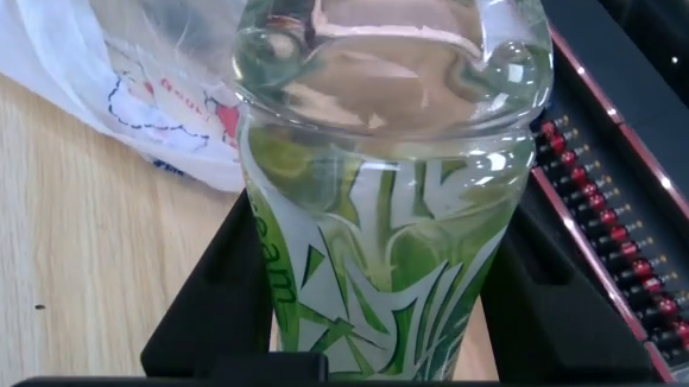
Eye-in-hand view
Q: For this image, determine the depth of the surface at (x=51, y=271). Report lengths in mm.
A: 232 mm.
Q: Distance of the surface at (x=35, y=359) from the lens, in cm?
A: 20.6 cm.
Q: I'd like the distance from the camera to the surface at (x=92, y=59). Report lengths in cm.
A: 32.3 cm.
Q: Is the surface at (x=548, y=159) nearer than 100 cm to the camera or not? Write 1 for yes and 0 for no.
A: 0
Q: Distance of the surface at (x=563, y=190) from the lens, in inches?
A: 82.4 in.
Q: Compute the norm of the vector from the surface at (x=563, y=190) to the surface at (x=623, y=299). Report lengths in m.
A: 0.684 m.
